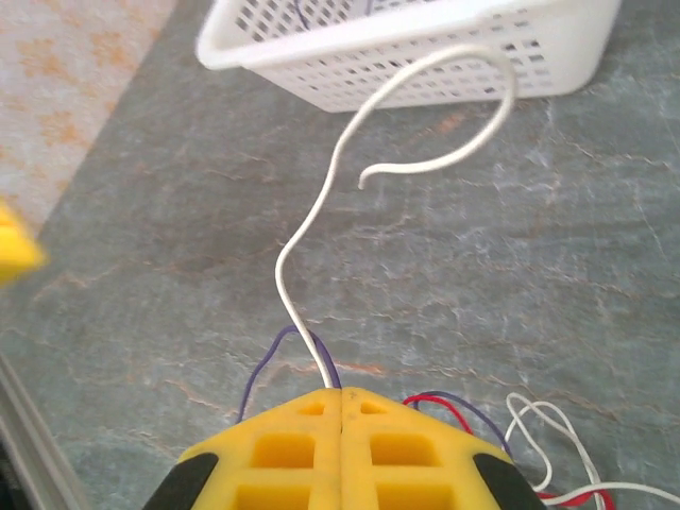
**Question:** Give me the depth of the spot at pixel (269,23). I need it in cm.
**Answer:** 30.6 cm.

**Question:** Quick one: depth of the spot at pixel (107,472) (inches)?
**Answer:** 12.6 in.

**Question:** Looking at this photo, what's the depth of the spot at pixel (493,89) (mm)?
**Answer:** 246 mm.

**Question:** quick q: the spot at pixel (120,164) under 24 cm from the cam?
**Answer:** No.

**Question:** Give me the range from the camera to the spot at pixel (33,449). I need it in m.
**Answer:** 0.373 m.

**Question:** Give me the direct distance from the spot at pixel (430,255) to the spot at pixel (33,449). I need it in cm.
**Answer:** 39.8 cm.

